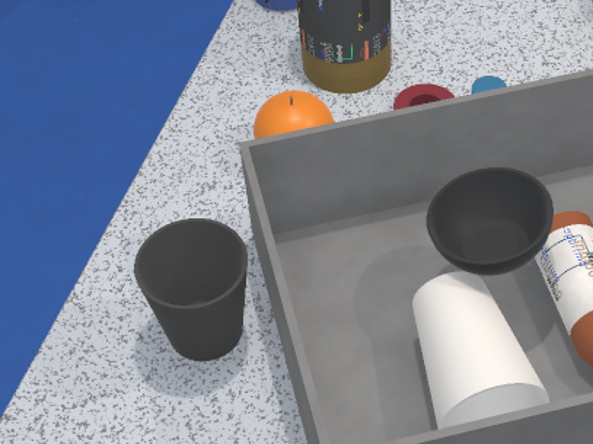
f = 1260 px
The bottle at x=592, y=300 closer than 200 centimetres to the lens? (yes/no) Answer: Yes
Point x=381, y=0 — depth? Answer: Maybe 114.0 centimetres.
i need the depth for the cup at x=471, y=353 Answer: Depth: 91.6 centimetres.
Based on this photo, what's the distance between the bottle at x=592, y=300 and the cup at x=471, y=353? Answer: 12.1 centimetres
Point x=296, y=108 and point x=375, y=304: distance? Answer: roughly 19.1 centimetres
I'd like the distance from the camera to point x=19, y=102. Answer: Point x=19, y=102 sits about 216.1 centimetres away.
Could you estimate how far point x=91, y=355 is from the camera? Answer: I'd say 103.8 centimetres.
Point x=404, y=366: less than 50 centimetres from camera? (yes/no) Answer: No
